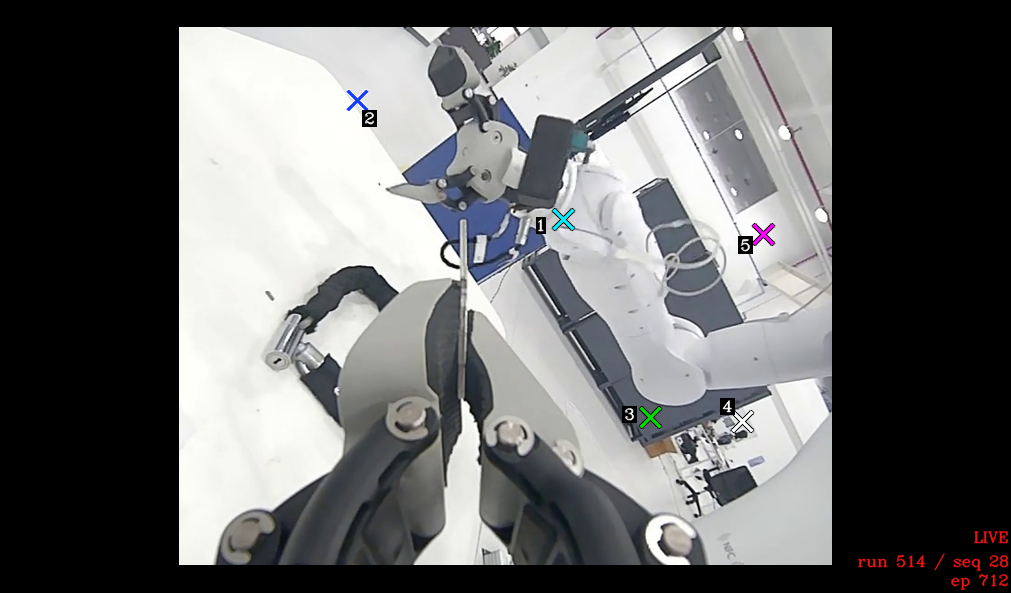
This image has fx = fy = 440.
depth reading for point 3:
4.67 metres
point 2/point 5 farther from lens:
point 5
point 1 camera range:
0.50 metres
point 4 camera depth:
5.67 metres
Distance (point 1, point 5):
7.17 metres
